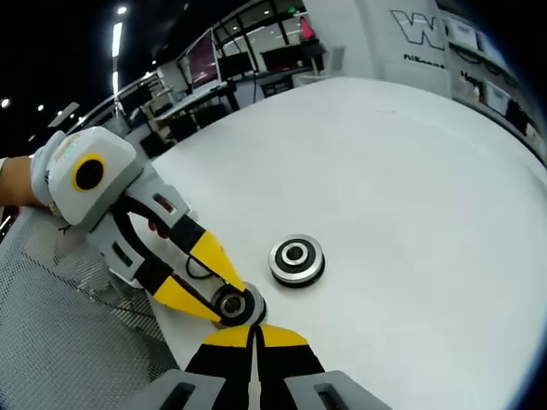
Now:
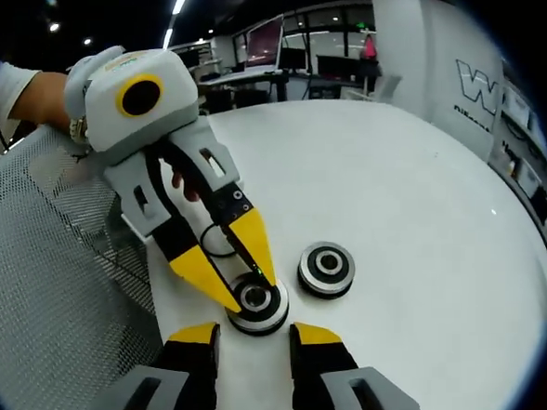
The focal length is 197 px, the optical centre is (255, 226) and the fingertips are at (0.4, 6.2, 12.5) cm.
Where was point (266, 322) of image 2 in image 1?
[246, 324]
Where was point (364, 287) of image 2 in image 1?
[337, 266]
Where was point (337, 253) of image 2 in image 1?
[301, 242]
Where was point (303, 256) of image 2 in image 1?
[270, 255]
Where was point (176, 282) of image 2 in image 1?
[170, 310]
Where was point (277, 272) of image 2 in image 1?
[246, 278]
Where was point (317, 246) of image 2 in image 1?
[282, 242]
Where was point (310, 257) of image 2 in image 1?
[277, 254]
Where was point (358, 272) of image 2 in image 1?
[329, 253]
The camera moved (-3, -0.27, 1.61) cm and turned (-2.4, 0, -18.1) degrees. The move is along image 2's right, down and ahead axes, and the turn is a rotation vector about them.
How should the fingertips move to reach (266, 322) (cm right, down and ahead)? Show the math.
Match in image 1: (246, 324)
Lens distortion: small
Corrected for the turn = (246, 324) rotated by (2.4, 0, 18.1) degrees = (218, 307)
Disparity in x = 218 - 266 = -48 px
Pixels from centre = 218 - 255 = -37 px
Depth = (focal length × move right - pixels from centre × move ahead) / disparity = (197 × (-3) - (-37) × 1.61) / (-48) = (-591 - (-59.57)) / (-48) = -531.43 / (-48) = 11.1 cm
Right of the camera ≈ 0.7 cm
Down from the camera ≈ 5.9 cm
Offset = (right, down, depth) - fingertips = (0.7, 5.9, 11.1) - (0.4, 6.2, 12.5) = (0.3, -0.3, -1.4) cm
Is that point where the fingertips would close? yes
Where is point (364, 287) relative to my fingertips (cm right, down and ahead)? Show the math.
Match in image 1: (337, 266)
Lens distortion: too large to triangulate
Depth ≈ 13.3 cm
Right of the camera ≈ 8.6 cm
Down from the camera ≈ 4.8 cm
Offset = (right, down, depth) - fingertips = (8.6, 4.8, 13.3) - (0.4, 6.2, 12.5) = (8.2, -1.4, 0.8) cm
Is that point where the fingertips would close? no
